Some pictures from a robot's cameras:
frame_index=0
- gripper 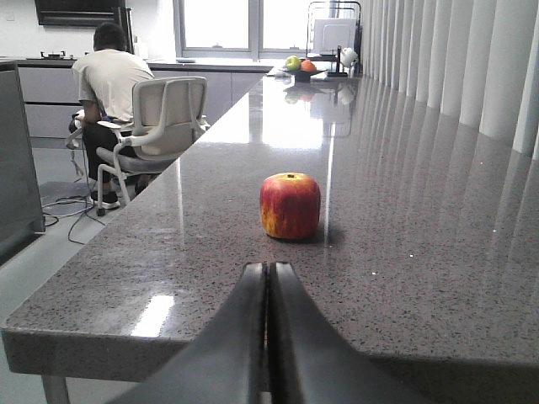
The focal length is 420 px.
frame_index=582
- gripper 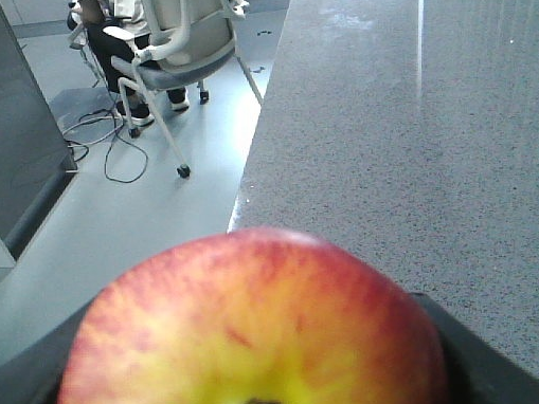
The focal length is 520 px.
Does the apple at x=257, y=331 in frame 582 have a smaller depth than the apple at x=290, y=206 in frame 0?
Yep
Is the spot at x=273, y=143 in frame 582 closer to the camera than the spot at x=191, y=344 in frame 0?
Nope
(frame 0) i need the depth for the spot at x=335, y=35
2953 mm
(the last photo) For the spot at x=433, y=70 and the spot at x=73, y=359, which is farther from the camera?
The spot at x=433, y=70
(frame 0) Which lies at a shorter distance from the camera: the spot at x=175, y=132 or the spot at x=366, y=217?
The spot at x=366, y=217
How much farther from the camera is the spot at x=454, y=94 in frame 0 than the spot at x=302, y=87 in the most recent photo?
220 mm
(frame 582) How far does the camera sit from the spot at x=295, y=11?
1304 mm
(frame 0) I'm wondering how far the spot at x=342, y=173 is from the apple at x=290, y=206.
282 mm
